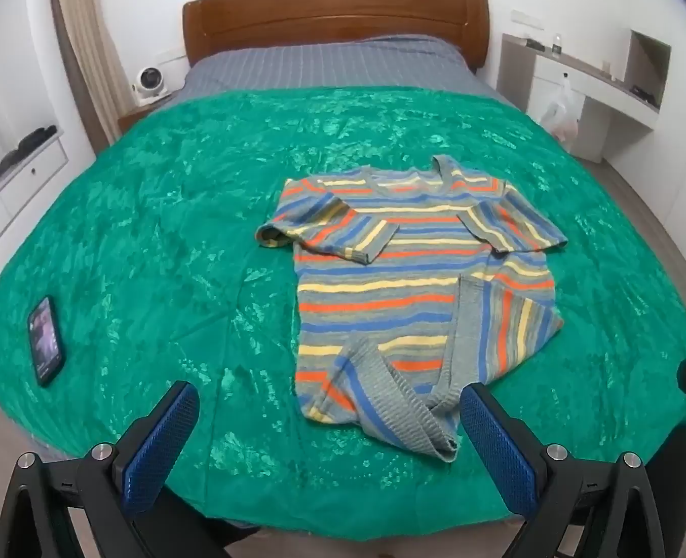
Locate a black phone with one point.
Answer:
(46, 341)

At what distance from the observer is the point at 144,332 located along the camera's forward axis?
0.313 metres

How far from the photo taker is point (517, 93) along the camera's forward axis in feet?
4.523

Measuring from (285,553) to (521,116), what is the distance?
4.949 ft

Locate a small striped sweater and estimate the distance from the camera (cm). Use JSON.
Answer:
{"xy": [412, 282], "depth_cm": 35.1}

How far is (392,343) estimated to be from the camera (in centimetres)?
29.9

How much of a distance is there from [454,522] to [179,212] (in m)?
0.562

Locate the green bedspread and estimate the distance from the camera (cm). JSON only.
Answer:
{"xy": [155, 242], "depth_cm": 41.8}

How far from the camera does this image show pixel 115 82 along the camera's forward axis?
1410mm

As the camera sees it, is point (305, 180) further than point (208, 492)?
Yes

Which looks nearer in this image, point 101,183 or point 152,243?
point 152,243

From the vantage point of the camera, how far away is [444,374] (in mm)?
273

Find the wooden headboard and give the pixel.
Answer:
(331,14)

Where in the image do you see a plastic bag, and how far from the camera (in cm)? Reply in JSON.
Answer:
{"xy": [563, 109], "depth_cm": 117.7}

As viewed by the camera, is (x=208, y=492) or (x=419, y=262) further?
(x=419, y=262)

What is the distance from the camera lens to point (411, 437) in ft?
0.740

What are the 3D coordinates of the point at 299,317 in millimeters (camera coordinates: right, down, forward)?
(-46, 41, 324)

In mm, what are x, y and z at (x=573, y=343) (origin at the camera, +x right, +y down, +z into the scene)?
(277, 73, 291)

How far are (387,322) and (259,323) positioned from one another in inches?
5.34

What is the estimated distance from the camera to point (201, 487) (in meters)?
0.206

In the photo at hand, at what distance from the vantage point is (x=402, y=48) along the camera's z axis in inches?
48.59

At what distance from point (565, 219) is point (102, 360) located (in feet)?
2.444
